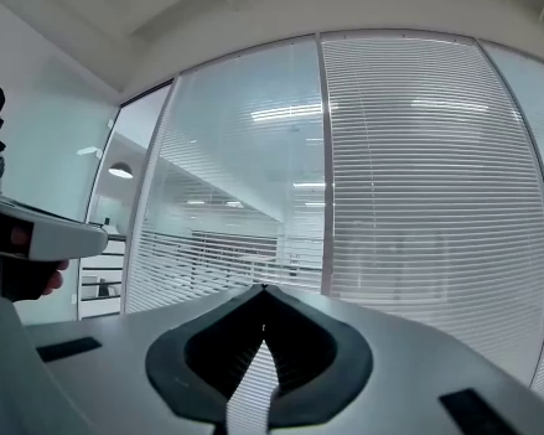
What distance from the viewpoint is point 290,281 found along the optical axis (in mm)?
668

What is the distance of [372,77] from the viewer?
2.145ft

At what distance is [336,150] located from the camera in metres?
0.67

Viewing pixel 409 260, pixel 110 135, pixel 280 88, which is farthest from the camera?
pixel 110 135

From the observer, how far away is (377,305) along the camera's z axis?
22.26 inches

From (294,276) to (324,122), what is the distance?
0.62 meters

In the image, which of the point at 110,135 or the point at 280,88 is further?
the point at 110,135

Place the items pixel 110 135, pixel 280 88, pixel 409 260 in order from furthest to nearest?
pixel 110 135
pixel 280 88
pixel 409 260

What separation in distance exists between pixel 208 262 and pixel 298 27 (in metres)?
1.39

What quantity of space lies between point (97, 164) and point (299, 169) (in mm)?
1821

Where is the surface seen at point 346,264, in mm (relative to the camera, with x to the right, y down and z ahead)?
(250, 162, 615)

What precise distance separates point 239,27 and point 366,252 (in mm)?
1546

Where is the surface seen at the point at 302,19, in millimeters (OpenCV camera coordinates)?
(215, -1210, 775)

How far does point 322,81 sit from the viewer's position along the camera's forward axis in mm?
720

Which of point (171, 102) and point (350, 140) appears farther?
point (171, 102)

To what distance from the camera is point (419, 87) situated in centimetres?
58.3

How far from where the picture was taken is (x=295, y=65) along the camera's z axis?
2.558 feet

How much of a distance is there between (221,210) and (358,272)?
1.917 feet

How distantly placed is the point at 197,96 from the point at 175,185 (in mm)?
583

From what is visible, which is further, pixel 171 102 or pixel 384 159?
pixel 171 102

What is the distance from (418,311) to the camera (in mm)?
516

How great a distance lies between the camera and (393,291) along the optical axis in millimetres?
554

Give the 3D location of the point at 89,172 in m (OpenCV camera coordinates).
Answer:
(-1.649, -0.349, 1.236)
